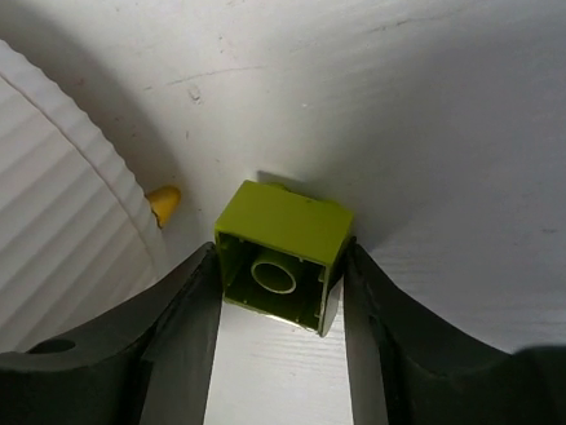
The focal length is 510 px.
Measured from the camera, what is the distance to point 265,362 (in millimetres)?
222

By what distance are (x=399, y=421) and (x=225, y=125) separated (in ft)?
0.303

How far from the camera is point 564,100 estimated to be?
93 mm

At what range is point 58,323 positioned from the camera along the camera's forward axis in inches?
4.56

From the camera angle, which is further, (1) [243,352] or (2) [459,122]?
(1) [243,352]

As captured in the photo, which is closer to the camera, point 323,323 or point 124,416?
point 124,416

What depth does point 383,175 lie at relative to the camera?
0.124 m

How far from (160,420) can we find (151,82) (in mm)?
88

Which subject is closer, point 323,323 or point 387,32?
point 387,32

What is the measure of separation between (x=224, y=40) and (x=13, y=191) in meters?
0.057

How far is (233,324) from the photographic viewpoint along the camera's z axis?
21.0 cm

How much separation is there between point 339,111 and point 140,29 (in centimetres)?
5.3

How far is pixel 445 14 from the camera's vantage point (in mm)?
92

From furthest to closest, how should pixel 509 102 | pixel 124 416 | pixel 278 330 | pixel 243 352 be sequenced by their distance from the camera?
pixel 243 352, pixel 278 330, pixel 509 102, pixel 124 416

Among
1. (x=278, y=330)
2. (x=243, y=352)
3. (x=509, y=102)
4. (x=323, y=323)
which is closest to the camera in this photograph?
(x=509, y=102)

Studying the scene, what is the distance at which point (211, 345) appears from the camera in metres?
0.127

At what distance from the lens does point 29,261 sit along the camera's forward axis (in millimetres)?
110

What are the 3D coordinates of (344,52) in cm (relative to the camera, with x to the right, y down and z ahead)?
(1.3, -3.4, 10.6)

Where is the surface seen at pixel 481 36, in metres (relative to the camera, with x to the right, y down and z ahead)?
(0.037, -0.033, 0.092)

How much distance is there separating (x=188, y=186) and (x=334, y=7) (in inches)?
3.09

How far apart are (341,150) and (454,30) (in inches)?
1.60

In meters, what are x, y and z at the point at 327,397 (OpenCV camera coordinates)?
(0.020, 0.080, 0.221)

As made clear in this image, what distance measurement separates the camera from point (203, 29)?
117mm
